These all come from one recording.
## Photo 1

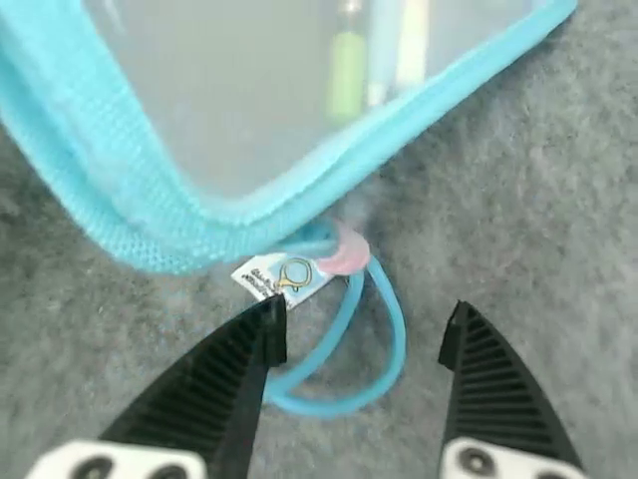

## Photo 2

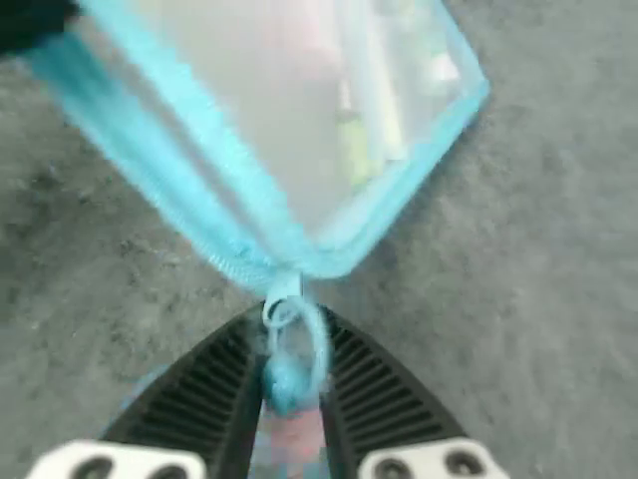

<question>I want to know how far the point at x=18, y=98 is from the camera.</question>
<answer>198 mm</answer>
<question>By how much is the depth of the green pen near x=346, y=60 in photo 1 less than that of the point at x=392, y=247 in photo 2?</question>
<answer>78 mm</answer>
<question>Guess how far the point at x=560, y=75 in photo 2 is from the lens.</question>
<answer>294 mm</answer>
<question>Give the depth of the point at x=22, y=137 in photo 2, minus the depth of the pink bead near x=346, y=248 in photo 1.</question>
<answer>34 mm</answer>
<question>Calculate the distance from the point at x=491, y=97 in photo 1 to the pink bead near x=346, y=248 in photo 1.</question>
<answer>96 mm</answer>
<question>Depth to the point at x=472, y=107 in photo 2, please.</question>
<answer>268 mm</answer>
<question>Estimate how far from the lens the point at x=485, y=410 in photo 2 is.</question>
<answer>238 mm</answer>
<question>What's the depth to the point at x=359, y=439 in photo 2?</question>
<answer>85 mm</answer>
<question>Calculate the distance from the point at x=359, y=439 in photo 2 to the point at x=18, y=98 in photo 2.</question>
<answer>207 mm</answer>
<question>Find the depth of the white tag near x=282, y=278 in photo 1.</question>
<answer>180 mm</answer>
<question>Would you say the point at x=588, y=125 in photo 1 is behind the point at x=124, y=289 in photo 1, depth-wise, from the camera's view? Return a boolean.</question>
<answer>True</answer>
